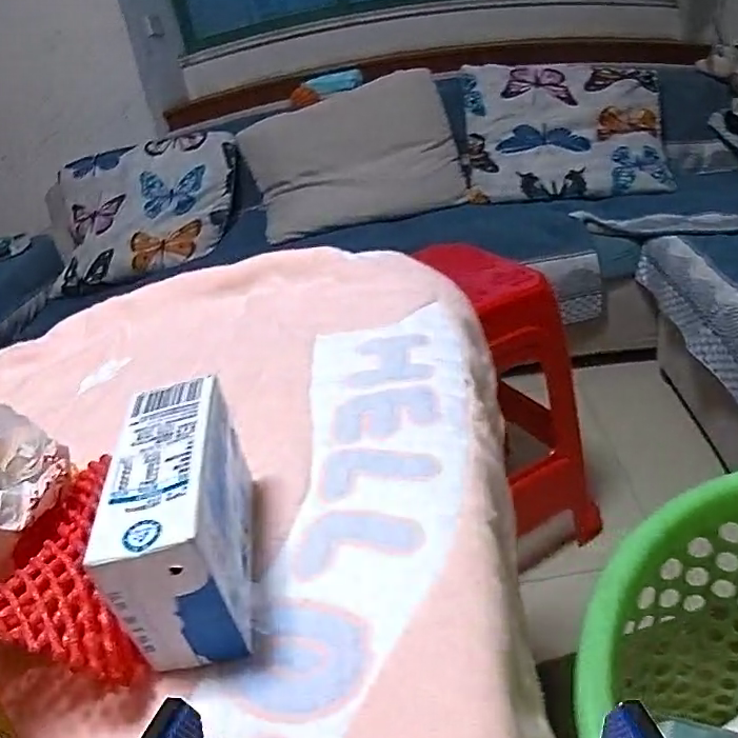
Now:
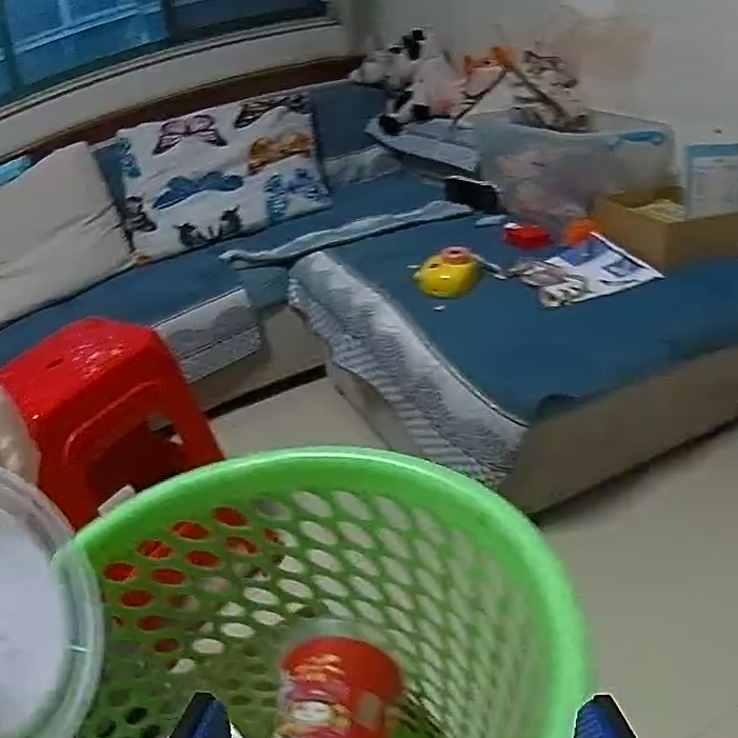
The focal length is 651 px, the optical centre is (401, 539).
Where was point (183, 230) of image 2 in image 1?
[526, 178]
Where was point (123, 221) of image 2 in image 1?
[461, 156]
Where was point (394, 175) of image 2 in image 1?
[731, 174]
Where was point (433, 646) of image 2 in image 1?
out of view
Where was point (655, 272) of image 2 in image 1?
out of view
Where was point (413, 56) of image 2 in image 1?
out of view
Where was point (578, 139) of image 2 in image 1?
out of view
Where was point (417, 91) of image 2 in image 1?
out of view
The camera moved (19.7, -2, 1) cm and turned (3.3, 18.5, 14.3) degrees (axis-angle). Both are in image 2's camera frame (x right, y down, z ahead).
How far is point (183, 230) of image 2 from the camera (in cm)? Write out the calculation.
Same point in image 1: (526, 178)
Lens distortion: too large to triangulate
Depth by eye ≈ 161.4 cm
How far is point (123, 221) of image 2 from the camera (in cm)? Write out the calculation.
Same point in image 1: (461, 156)
Lens distortion: too large to triangulate
Depth by eye ≈ 162.9 cm
